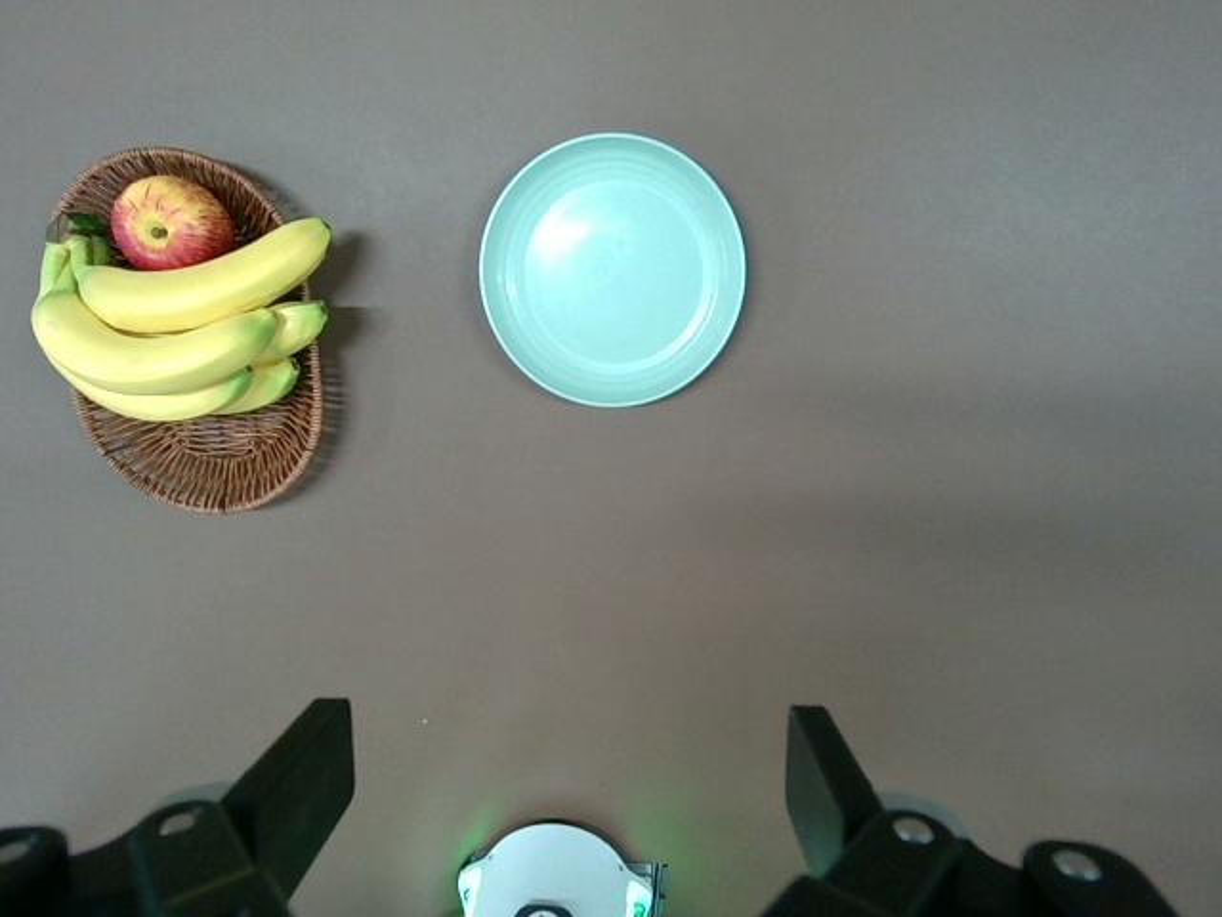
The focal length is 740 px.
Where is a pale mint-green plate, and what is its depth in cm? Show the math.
Position in the image: (613, 258)
Opposite edges: (611, 134), (611, 405)
Size in the image = 405 − 134 = 271 px
Actual size ≈ 19.7 cm
Depth = focal length × actual size ÷ size in the image = 740 × 19.7 ÷ 271 = 53.8 cm
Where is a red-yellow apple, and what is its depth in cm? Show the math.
Position in the image: (167, 220)
Opposite edges: (172, 176), (172, 268)
Size in the image = 268 − 176 = 92 px
Actual size ≈ 6.2 cm
Depth = focal length × actual size ÷ size in the image = 740 × 6.2 ÷ 92 = 49.9 cm
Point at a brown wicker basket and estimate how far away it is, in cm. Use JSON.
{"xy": [231, 463], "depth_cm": 61.6}
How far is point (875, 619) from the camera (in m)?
0.636
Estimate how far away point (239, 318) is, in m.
0.507
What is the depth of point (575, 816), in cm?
69.9
